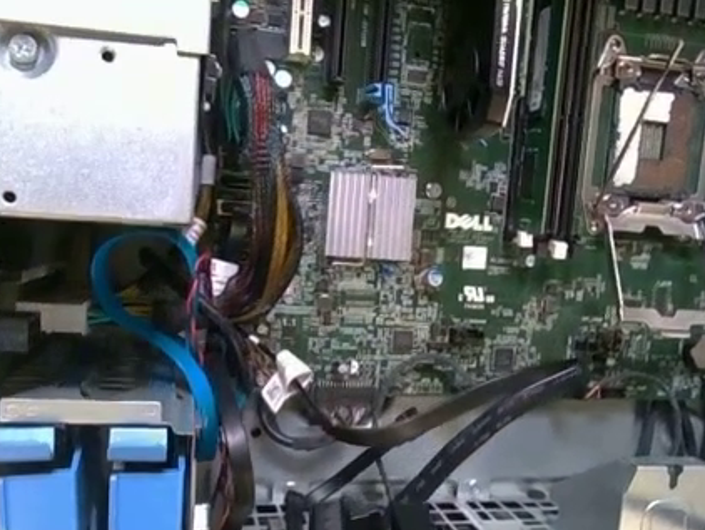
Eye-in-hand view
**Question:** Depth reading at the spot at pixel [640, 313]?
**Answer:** It's 342 mm away.

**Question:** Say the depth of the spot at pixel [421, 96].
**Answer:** Around 336 mm.

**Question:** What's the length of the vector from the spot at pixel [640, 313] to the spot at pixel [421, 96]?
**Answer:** I'd say 155 mm.

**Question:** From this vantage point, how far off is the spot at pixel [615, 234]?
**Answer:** 369 mm.

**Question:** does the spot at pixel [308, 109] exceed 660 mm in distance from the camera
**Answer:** no

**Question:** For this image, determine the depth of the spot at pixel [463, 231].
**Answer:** About 347 mm from the camera.

